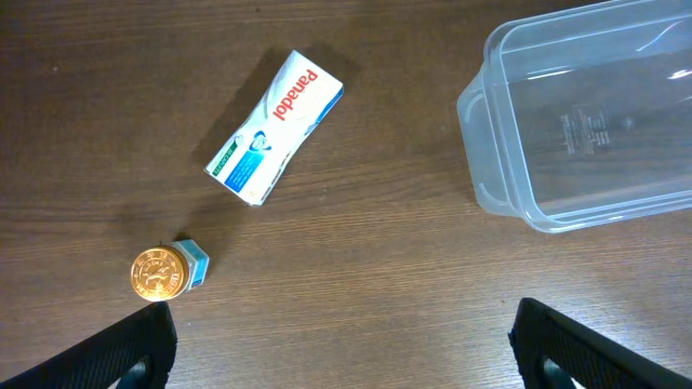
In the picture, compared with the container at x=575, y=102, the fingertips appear lower.
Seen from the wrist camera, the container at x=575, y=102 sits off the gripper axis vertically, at 1.0 centimeters up.
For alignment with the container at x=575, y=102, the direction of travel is right.
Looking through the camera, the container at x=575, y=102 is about 31.2 centimeters away.
